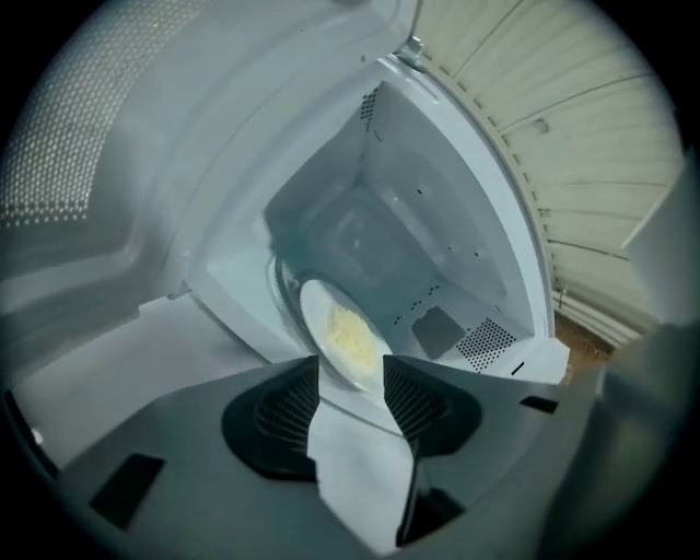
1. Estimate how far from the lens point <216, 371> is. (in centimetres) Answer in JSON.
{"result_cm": 8.5}
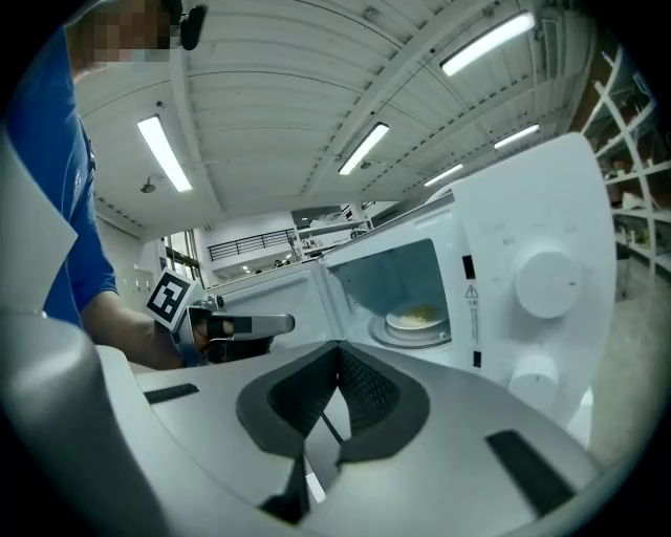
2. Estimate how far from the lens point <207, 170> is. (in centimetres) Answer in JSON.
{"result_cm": 161.6}
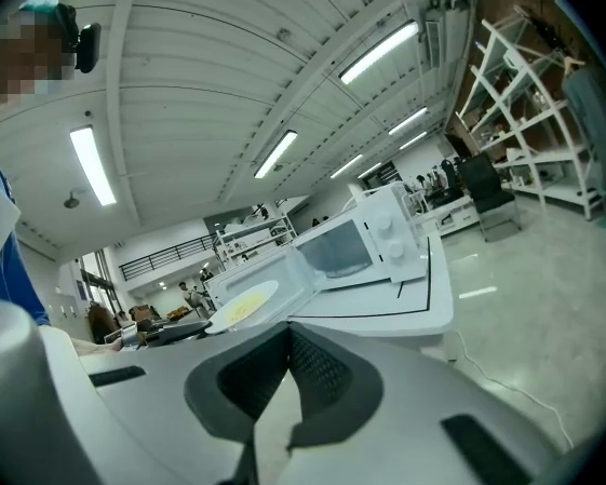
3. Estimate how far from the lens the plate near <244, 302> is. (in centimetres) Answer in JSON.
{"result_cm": 27.0}
